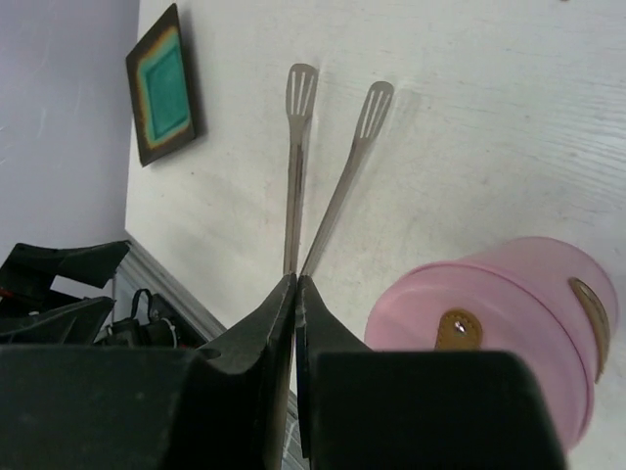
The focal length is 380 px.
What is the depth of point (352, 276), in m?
0.428
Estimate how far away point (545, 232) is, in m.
0.293
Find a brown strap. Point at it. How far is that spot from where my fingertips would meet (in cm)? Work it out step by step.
Where the fingertips would meet: at (297, 283), depth ≈ 14.9 cm
Brown strap: at (460, 332), depth ≈ 17.2 cm
Forward = object depth - fingertip depth = 17.2 - 14.9 = 2.3 cm
Right of the fingertips ≈ 7.2 cm
Down from the fingertips ≈ 2.5 cm
Straight-line distance = √(forward² + right² + down²) = √(2.3² + 7.2² + 2.5²) = 8.0 cm
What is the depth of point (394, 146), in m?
0.375
